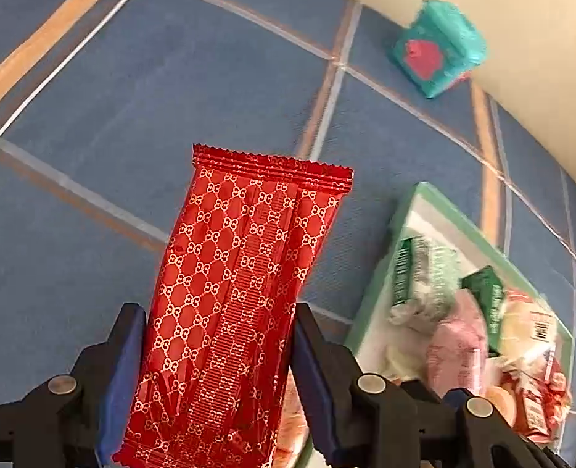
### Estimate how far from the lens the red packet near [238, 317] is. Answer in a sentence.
From the look of it, the red packet near [238, 317] is 111 millimeters from the camera.

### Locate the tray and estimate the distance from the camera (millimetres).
[402, 218], 269 millimeters

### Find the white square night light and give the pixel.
I don't see a white square night light.

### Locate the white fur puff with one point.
This photo doesn't show any white fur puff.

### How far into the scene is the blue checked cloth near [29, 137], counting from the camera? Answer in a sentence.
From the lens, the blue checked cloth near [29, 137] is about 193 millimeters away.

